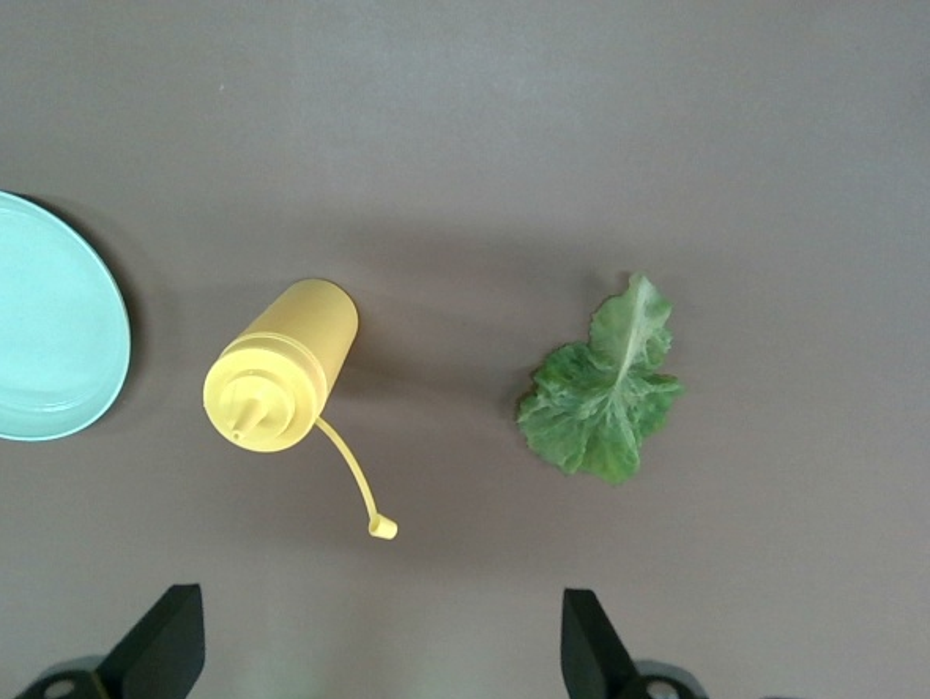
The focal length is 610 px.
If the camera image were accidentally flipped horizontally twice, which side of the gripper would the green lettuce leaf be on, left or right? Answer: Right.
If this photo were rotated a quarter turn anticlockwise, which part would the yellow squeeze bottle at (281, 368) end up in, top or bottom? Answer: Bottom.
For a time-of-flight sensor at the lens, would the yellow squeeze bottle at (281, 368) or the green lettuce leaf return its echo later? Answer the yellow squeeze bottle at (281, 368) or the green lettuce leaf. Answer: The green lettuce leaf.
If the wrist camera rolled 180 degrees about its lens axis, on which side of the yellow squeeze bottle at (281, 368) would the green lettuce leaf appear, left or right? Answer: Left.
